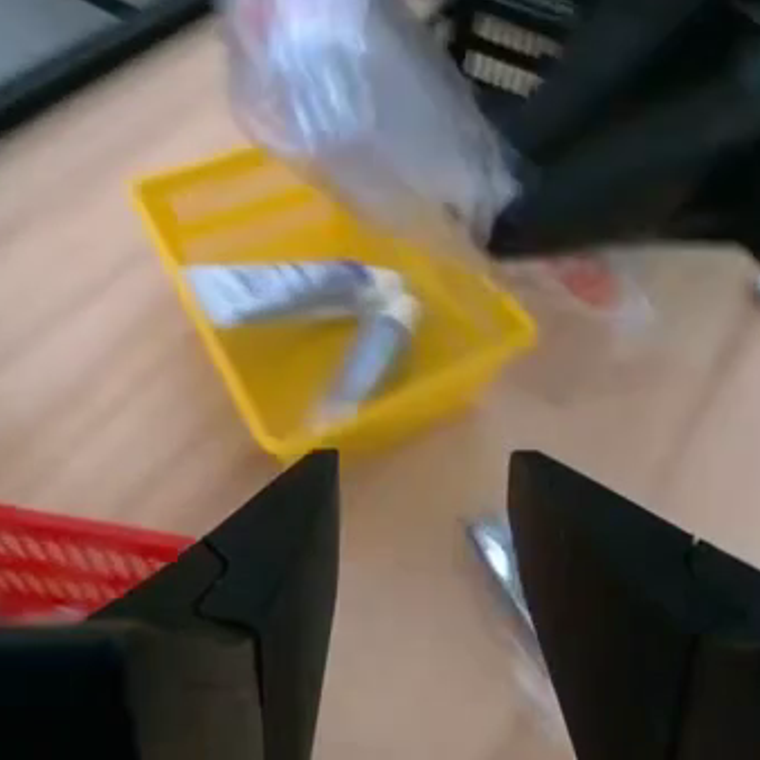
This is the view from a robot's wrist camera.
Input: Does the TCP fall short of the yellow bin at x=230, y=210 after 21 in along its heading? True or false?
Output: False
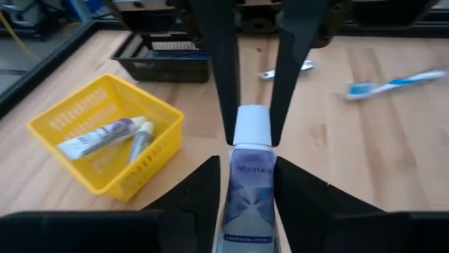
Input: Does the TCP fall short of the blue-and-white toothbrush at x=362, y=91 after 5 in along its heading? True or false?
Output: True
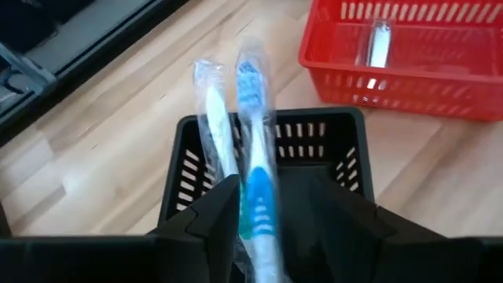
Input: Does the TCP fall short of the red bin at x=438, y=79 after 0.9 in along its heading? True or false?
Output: True
